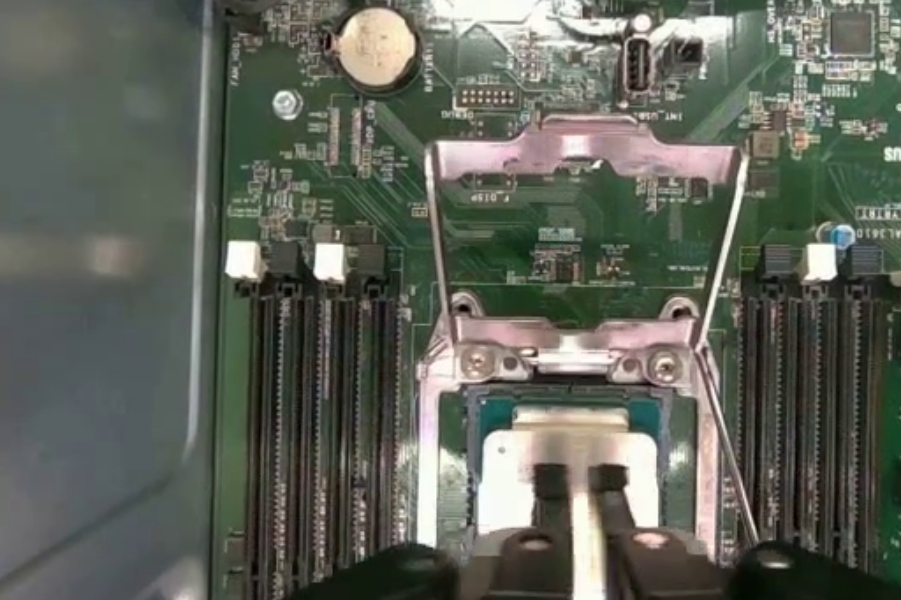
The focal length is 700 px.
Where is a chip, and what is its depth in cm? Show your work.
Pixel: (852, 27)
Edge pixels: (829, 33), (873, 33)
Size in the image = 873 - 829 = 44 px
Real size ≈ 1.2 cm
Depth = focal length * real size / size in the image = 700 * 1.2 / 44 = 19.1 cm
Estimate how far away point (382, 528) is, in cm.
17.5
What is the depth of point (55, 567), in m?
0.123
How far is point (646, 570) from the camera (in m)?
0.101
